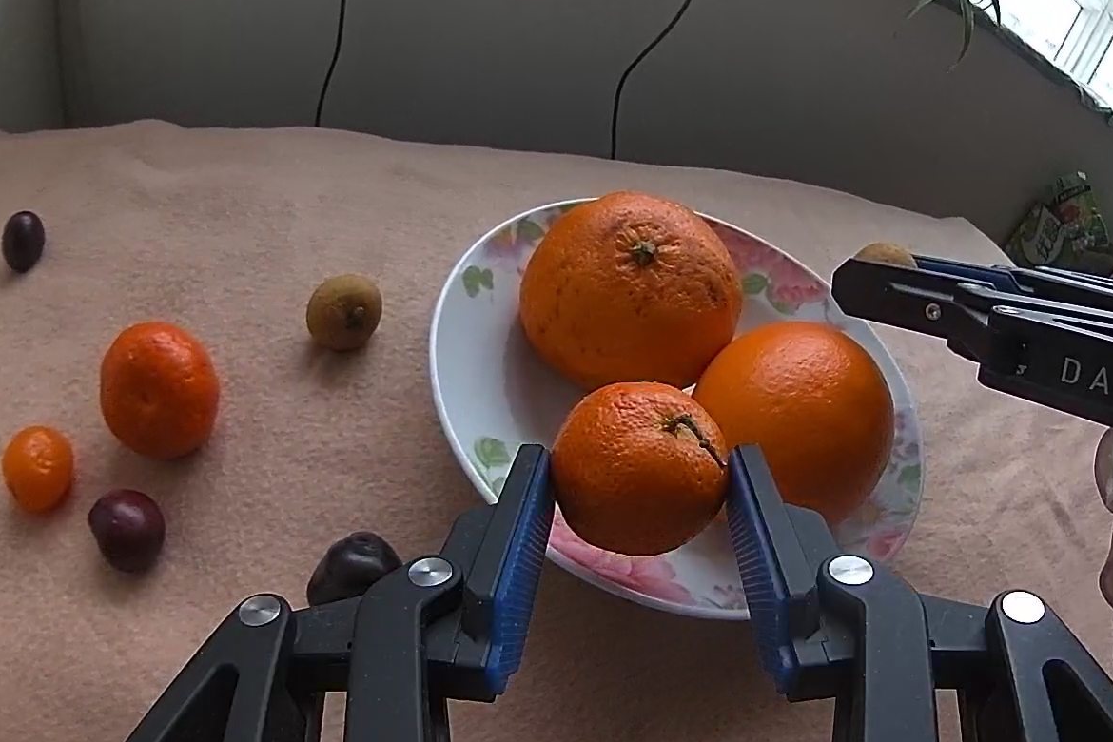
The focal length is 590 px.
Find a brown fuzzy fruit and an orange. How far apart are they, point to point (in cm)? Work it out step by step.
Brown fuzzy fruit: pixel (347, 302), depth ≈ 17.6 cm
Orange: pixel (628, 284), depth ≈ 17.1 cm
Offset in the image plane ≈ 9.3 cm
Depth offset = 17.6 - 17.1 = 0.5 cm
Total distance = √(offset in the image plane² + depth offset²) = √(9.3² + 0.5²) = 9.3 cm
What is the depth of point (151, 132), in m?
0.22
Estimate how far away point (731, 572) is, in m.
0.15
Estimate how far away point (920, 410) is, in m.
0.26
